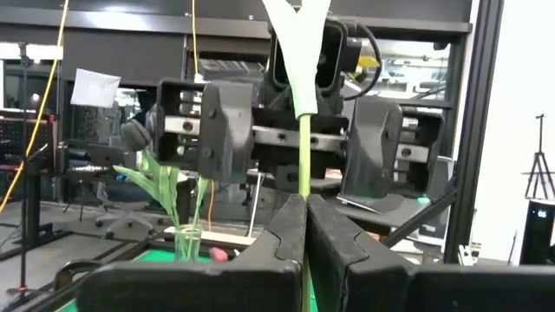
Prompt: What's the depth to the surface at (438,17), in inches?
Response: 114.5

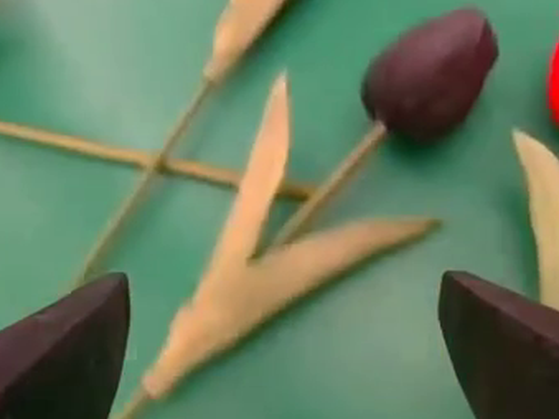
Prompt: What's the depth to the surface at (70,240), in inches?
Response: 8.1

